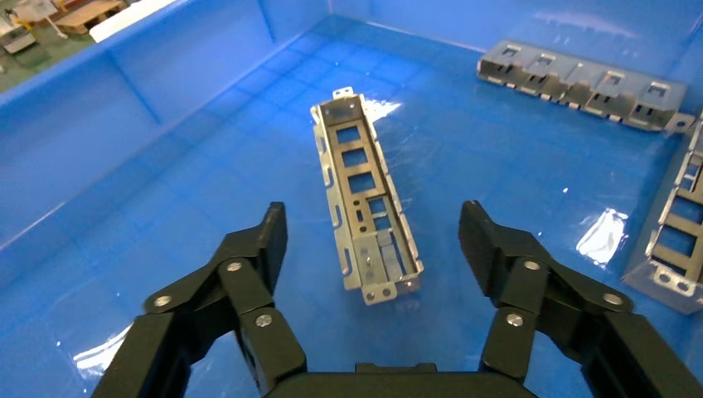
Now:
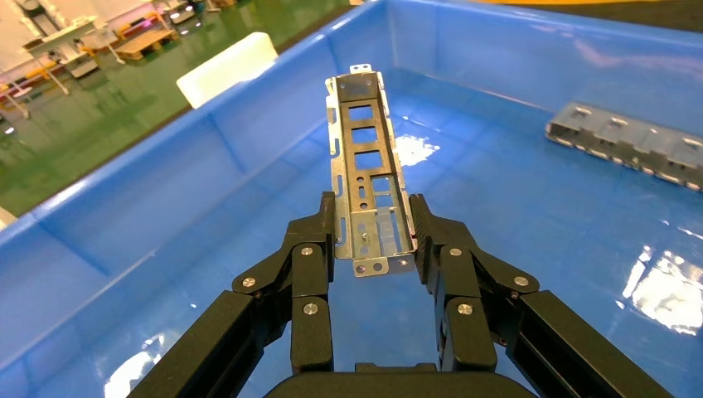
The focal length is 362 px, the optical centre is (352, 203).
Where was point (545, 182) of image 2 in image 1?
[473, 120]
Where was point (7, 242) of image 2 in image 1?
out of view
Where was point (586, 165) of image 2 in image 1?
[516, 102]
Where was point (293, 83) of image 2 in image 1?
[210, 23]
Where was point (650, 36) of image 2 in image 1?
out of view
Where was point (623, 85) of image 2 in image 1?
[551, 18]
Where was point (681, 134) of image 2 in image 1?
[604, 67]
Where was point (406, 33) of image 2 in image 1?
out of view
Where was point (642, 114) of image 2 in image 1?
[570, 48]
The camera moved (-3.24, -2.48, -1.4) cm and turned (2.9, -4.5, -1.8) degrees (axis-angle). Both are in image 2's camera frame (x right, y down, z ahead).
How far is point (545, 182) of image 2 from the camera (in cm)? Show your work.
Same point in image 1: (473, 120)
Lens distortion: small
Without the rotation = (473, 120) rotated by (-2.9, 4.5, 1.8) degrees = (506, 141)
Shift in y = 141 − 182 = -41 px
Pixels from centre = 141 − 203 = -62 px
Depth = (focal length × move down − pixels from centre × move ahead) ÷ shift = (362 × (-2.48) − (-62) × (-1.4)) ÷ (-41) = (-897.76 − 86.8) ÷ (-41) = -984.56 ÷ (-41) = 24.0 cm
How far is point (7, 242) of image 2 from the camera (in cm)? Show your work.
Same point in image 1: out of view, so can't triangulate
Depth by eye ≈ 21.0 cm
